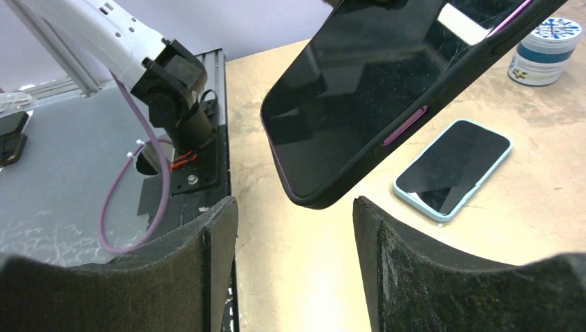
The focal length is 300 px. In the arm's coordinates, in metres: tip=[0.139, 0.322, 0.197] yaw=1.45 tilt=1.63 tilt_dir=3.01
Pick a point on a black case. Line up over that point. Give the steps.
Black case: pixel (414, 114)
Spot straight below the gripper: (295, 201)
Error right in the image ≈ 0.050 m
Error up in the image ≈ -0.012 m (measured in the arm's xy plane; from this camera angle, the point appears above the landing spot)
Image right, in the arm's axes = (cos(yaw), sin(yaw)) = (cos(1.45), sin(1.45)) = (0.121, 0.993)
Image up, in the arm's axes = (-sin(yaw), cos(yaw)) = (-0.993, 0.121)
Move = error right × image right + error up × image up = 0.050 × (0.121, 0.993) + (-0.012) × (-0.993, 0.121) = (0.018, 0.048) m
Target = tip + move = (0.139, 0.322) + (0.018, 0.048) = (0.157, 0.370) m
Length of the move = √(0.018² + 0.048²) = 0.051 m
Lined up to begin with (within 0.02 m)? 0.051 ≥ 0.02, so no
